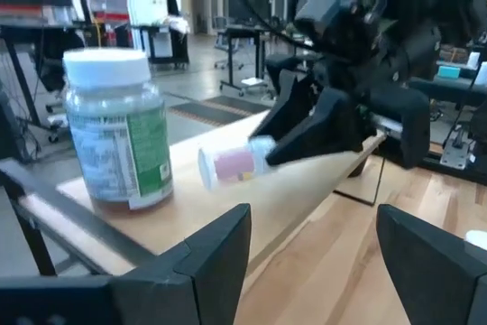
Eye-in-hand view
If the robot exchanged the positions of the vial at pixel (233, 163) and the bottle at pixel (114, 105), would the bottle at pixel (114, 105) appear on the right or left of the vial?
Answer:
Right
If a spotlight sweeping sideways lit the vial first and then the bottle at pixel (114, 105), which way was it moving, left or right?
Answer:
Left
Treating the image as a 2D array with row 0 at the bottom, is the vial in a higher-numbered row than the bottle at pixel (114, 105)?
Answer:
No
